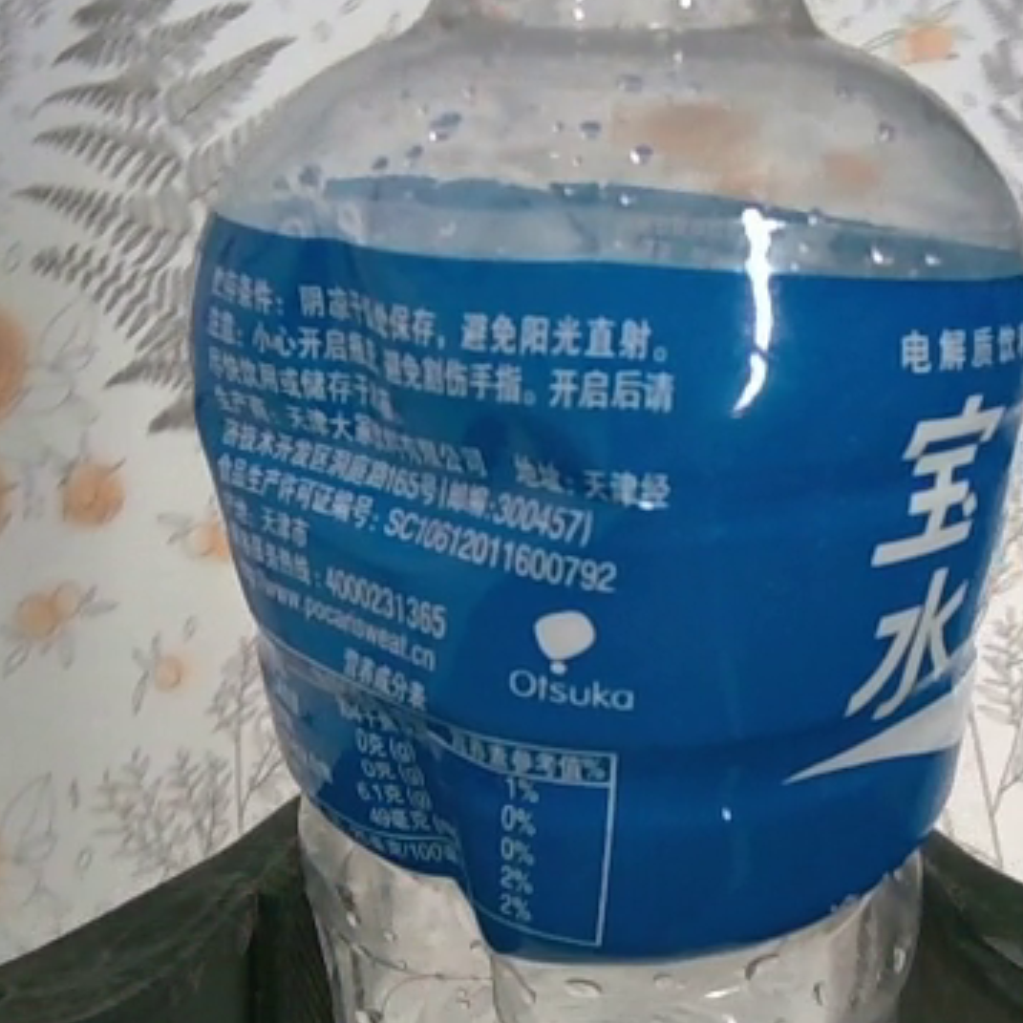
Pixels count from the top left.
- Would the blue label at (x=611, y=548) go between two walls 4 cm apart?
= Nope.
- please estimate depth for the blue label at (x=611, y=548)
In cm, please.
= 6.2
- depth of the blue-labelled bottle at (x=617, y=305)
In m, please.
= 0.058
